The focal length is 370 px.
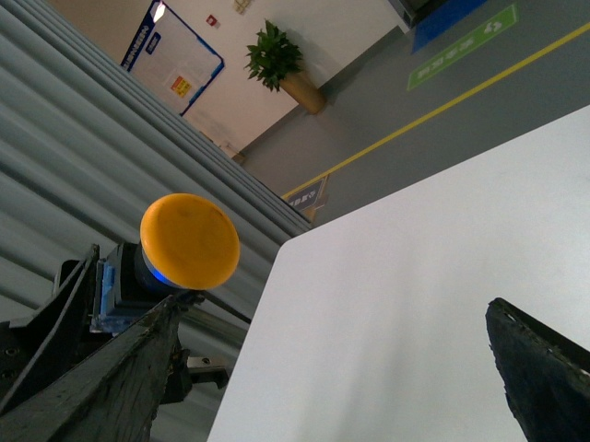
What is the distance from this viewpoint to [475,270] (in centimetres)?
44.0

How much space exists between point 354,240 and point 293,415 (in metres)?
0.306

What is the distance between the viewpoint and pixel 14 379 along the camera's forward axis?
6.92 inches

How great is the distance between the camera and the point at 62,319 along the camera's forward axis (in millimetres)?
173

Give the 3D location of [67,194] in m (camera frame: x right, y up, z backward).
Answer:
(-0.942, 0.127, -1.504)

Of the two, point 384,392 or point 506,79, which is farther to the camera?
point 506,79

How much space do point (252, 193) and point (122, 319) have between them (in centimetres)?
201.7

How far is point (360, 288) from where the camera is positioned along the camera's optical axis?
0.576 meters

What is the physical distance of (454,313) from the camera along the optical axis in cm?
42.5

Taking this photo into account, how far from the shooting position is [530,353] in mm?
80

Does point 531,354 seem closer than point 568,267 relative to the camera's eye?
Yes

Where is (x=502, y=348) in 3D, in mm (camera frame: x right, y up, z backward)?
(51, -31, -90)

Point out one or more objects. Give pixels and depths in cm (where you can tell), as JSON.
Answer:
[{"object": "grey ribbed wall", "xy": [83, 119]}, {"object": "yellow button", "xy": [189, 241], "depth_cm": 13.2}]

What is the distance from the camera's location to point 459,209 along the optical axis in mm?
521

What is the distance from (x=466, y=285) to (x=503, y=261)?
49mm

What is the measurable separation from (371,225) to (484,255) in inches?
9.41

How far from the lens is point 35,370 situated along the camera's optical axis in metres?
0.166

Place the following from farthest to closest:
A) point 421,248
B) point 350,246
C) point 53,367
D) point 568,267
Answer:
point 350,246
point 421,248
point 568,267
point 53,367
